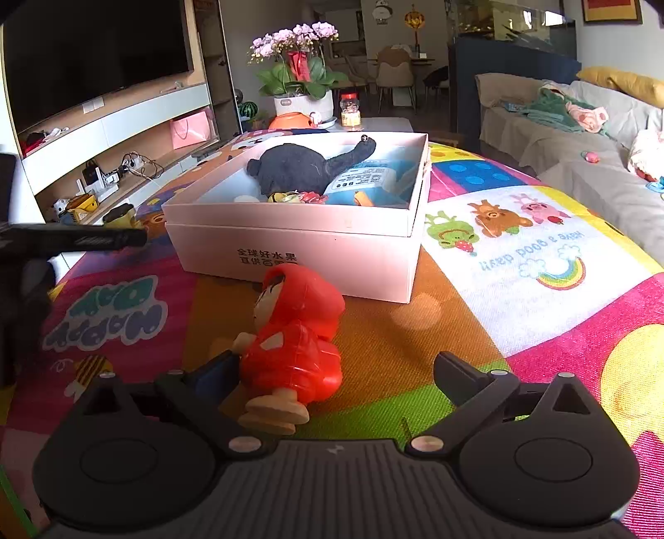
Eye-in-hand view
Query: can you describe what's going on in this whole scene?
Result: it's a living room with a table under a bright patchwork cover, and a small red-hooded figure sits right by the gripper. behind it is a pale pink box with a dark plush and other odds and ends inside. there's a tv on the left and a sofa with some fabric items on the right.
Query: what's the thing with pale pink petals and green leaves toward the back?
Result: it's a potted flowering plant that looks like an orchid.
Query: Give the depth of the pink box at pixel 299,249 relative to the camera. [cm]
Result: 19.6 cm
Query: Measure the dark plush at pixel 303,166 to the pink box at pixel 299,249, straight line. [cm]
Result: 12.0 cm
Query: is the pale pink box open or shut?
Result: it's open at the top, so you can see the things inside.
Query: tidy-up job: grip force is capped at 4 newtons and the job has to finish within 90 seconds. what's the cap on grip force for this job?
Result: grip force is capped at 4 newtons.
